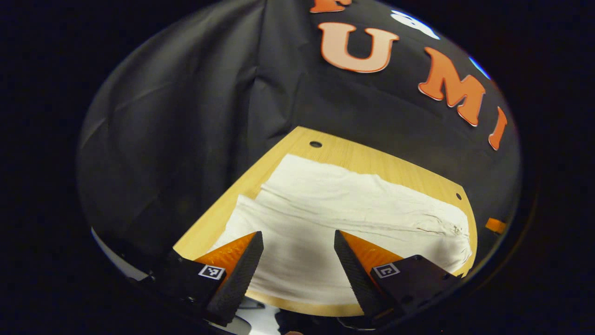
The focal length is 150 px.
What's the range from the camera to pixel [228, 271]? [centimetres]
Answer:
Approx. 6.3 centimeters
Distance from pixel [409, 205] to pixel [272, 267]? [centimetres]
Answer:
Approx. 43.9 centimeters
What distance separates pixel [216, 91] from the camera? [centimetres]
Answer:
Approx. 49.8 centimeters
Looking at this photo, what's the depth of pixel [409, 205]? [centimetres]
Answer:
Approx. 36.6 centimeters
